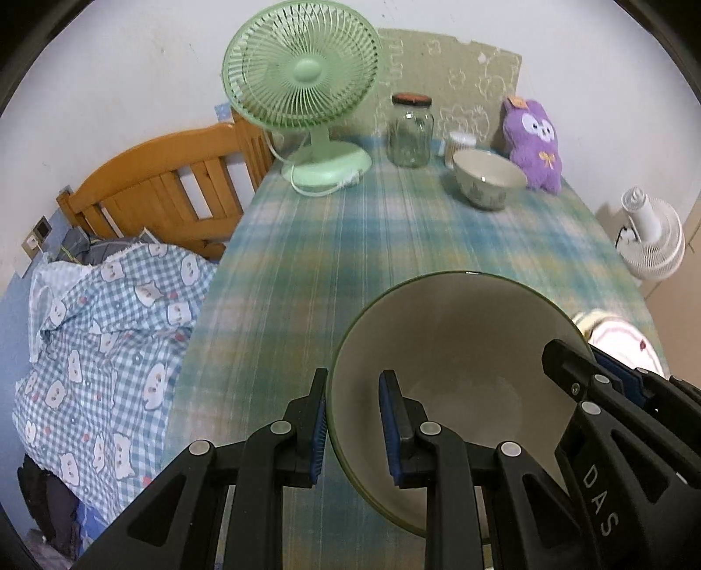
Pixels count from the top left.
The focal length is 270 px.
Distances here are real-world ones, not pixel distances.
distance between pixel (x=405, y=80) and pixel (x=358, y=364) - 58 cm.
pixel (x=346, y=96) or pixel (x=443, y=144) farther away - Pixel (x=443, y=144).
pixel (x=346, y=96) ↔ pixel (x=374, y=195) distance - 17 cm.
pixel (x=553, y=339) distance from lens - 11 cm.
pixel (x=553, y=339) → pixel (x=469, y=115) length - 58 cm.
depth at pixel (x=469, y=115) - 45 cm.
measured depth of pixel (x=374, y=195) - 41 cm.
